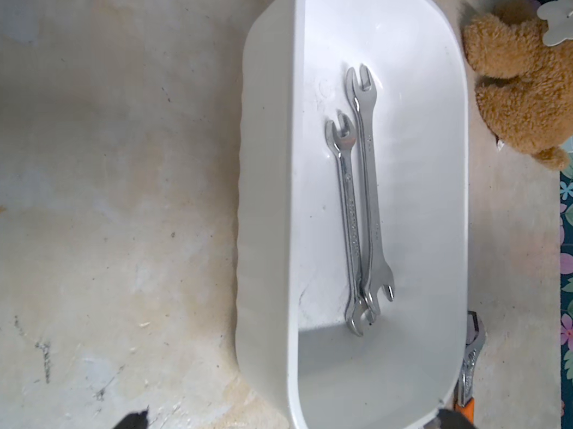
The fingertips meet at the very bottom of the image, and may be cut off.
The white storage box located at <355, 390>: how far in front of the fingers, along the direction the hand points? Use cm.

10

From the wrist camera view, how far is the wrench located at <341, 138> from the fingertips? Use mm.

196

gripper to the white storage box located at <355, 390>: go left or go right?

right

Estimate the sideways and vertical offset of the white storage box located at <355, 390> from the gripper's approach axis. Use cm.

right by 3, then down by 11

